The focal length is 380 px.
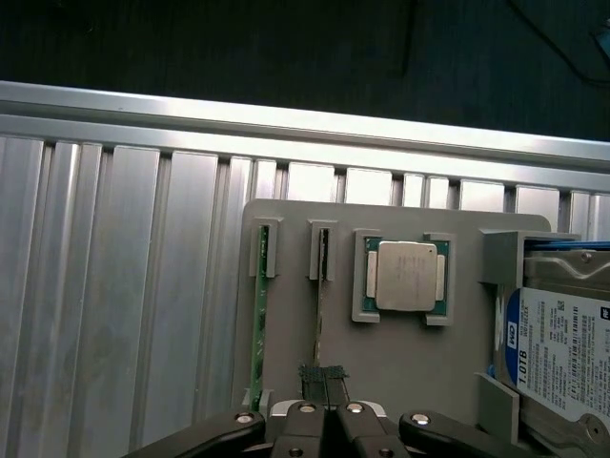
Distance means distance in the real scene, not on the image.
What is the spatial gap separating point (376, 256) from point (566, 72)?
130.4cm

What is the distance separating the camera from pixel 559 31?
1.162 m

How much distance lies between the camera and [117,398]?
0.242m

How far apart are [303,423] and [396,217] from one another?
0.173 meters

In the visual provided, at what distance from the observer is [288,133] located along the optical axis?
0.257 metres

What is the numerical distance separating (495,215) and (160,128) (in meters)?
0.235

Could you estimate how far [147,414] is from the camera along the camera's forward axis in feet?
0.795

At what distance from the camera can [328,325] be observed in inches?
9.56

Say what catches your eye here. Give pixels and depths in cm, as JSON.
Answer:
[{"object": "ribbed metal table", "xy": [124, 286], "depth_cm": 24.7}, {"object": "grey holder", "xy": [400, 371], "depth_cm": 24.4}, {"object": "blue-labelled hard drive", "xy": [561, 352], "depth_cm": 18.1}, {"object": "silver CPU", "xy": [409, 276], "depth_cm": 23.4}]

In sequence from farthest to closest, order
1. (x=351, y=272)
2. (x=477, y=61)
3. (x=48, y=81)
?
(x=477, y=61) > (x=48, y=81) > (x=351, y=272)

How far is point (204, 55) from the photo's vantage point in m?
1.087

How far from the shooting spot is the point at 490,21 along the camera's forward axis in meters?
1.148

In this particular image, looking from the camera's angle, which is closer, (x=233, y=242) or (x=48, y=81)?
(x=233, y=242)

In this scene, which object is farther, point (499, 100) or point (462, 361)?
point (499, 100)

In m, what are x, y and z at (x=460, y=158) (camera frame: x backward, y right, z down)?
(-0.263, 0.110, -0.052)

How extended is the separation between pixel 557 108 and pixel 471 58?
0.307 metres

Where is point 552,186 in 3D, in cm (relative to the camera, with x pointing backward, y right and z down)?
(-26.2, 17.5, -3.3)

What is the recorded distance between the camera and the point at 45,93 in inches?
9.81
